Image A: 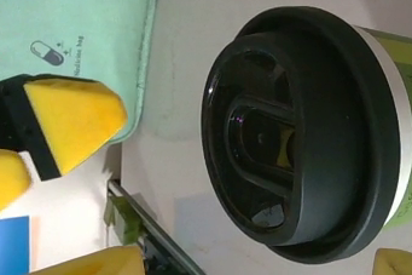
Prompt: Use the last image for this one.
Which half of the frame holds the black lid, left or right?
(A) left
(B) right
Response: (B) right

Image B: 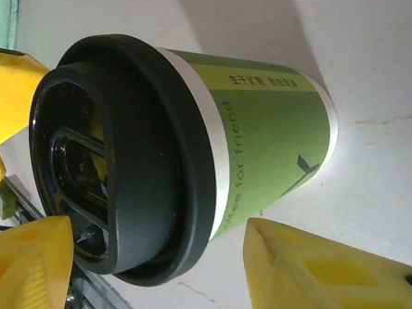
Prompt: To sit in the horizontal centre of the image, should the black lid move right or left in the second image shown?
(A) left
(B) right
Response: (B) right

